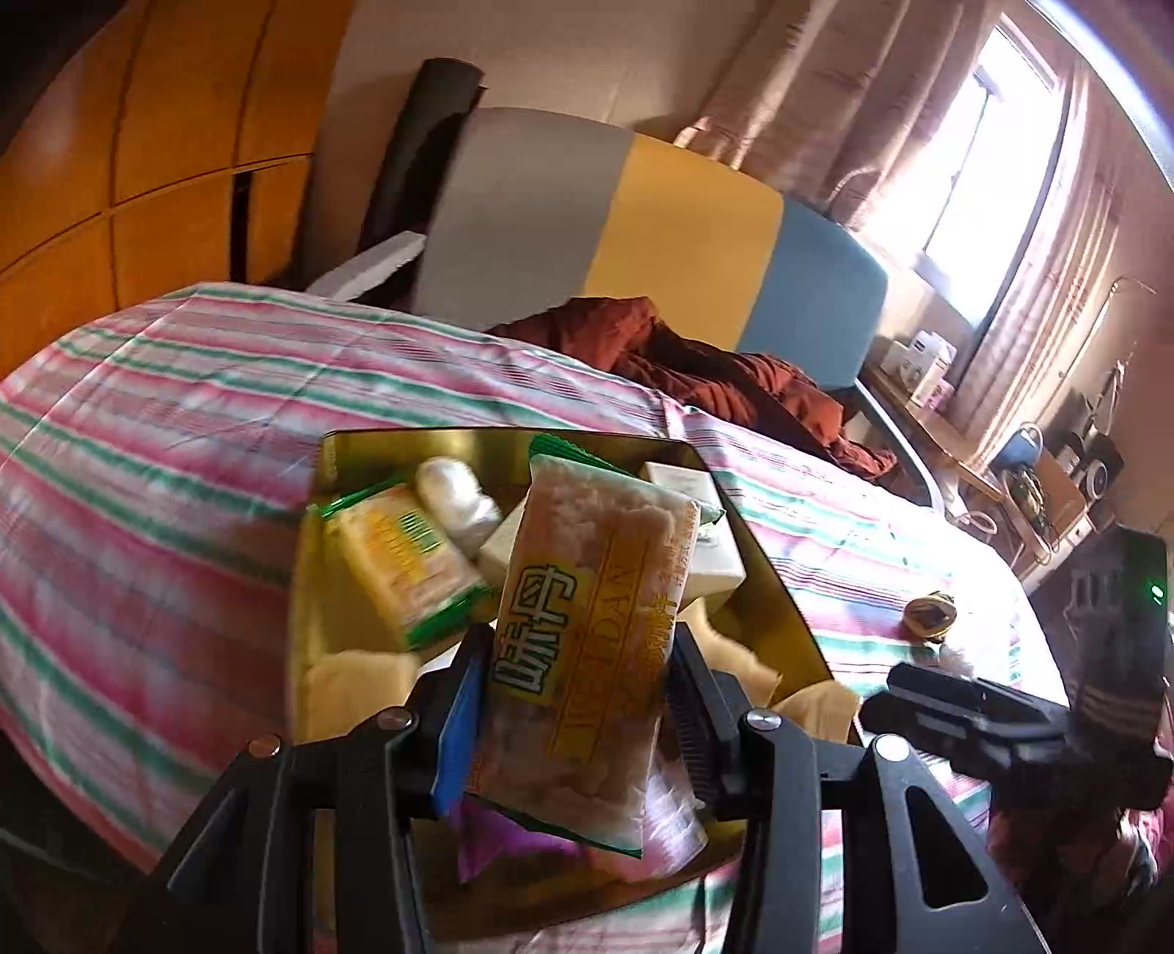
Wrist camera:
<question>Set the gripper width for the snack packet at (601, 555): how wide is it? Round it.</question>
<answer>0.04 metres</answer>
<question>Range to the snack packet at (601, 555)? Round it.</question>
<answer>0.11 metres</answer>
